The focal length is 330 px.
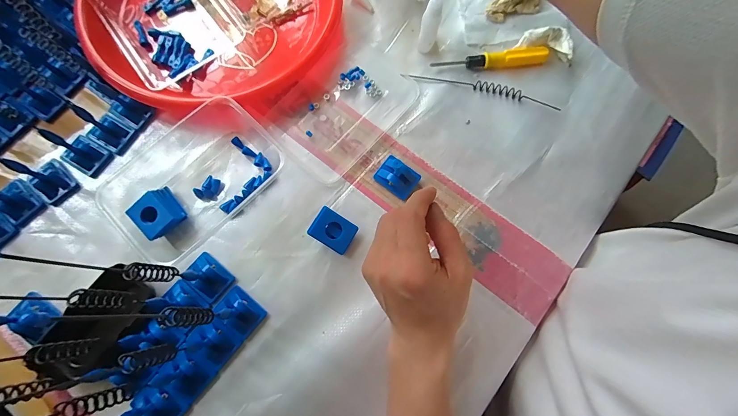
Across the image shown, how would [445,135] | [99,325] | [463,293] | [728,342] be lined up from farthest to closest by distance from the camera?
[445,135]
[99,325]
[463,293]
[728,342]

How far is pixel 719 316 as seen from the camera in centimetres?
18.0

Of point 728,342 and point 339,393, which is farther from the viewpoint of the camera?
point 339,393

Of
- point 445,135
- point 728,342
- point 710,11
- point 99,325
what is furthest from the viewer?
point 445,135

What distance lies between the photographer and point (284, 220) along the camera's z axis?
0.361 metres

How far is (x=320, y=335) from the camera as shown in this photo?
12.99 inches

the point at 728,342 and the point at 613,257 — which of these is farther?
the point at 613,257

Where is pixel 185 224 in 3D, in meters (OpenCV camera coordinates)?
(-0.197, 0.017, 0.358)

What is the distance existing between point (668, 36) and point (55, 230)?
52.9cm

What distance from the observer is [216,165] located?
376mm

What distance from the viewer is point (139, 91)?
0.362 m

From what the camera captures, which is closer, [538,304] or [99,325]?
[99,325]

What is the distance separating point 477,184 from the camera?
379mm

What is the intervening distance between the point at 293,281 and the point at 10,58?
404 millimetres

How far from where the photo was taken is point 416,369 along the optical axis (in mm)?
266

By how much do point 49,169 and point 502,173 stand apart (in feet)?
1.641

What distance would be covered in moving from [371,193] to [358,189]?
1.5cm

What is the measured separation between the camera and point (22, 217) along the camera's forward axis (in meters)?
0.354

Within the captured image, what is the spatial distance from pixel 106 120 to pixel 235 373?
311mm

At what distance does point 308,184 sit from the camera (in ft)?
1.219

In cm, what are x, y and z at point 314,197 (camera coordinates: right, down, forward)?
(-6.0, -1.1, 36.8)

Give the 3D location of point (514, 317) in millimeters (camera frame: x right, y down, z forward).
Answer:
(148, 111, 341)

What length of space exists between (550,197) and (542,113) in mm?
105
